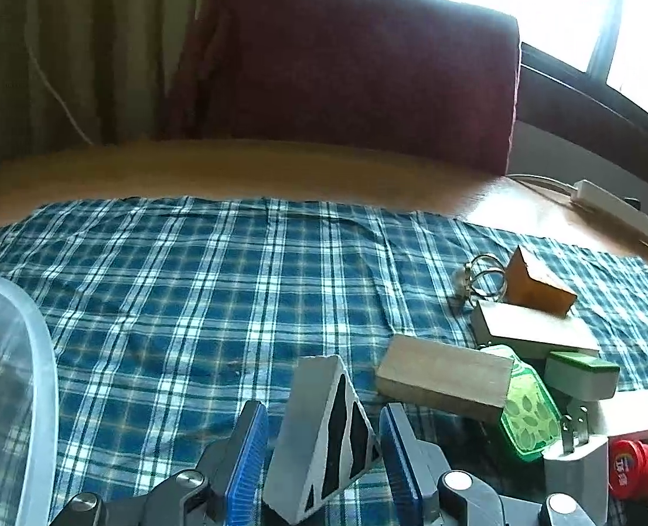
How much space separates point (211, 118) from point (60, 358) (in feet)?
1.39

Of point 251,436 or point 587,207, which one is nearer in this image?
point 251,436

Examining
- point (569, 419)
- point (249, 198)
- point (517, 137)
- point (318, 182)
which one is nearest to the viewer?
point (569, 419)

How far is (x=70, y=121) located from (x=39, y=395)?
627 mm

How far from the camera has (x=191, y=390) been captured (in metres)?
0.15

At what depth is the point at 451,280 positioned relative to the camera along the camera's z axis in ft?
0.79

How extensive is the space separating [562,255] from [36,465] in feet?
1.35

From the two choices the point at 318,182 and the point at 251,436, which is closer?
the point at 251,436

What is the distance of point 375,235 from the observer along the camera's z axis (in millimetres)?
262

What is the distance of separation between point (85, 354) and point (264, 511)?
12.1 centimetres

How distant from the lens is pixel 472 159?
456mm

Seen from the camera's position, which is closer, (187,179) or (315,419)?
(315,419)

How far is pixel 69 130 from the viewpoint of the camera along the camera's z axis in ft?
1.68

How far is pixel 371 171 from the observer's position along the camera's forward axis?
380mm

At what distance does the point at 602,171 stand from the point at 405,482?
0.87 meters

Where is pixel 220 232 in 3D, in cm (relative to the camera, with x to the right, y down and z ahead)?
(-7.4, -2.3, 25.1)

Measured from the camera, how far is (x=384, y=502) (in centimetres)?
11.8

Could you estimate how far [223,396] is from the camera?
150mm

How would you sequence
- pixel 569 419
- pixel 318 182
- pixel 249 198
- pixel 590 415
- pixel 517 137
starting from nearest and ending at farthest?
1. pixel 569 419
2. pixel 590 415
3. pixel 249 198
4. pixel 318 182
5. pixel 517 137

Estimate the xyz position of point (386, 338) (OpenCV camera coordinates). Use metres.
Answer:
(0.034, 0.040, 0.186)

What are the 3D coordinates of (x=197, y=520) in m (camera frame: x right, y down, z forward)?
(-0.027, 0.053, 0.058)

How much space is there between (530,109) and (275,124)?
1.614 ft

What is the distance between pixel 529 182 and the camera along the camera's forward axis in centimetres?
46.4
